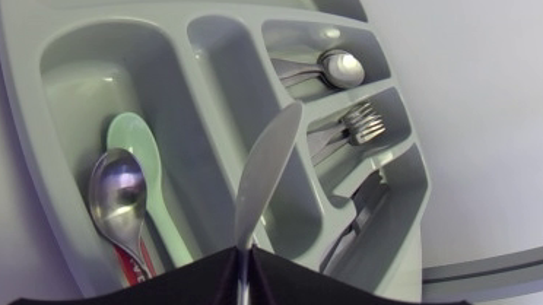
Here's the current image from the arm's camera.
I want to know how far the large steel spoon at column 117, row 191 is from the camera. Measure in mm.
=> 119
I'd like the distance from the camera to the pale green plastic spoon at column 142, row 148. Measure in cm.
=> 13.9
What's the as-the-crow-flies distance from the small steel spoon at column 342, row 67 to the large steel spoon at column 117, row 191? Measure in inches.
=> 10.6
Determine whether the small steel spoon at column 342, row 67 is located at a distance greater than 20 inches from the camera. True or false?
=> false
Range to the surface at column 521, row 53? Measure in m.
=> 0.449
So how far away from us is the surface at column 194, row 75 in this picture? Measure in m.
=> 0.135
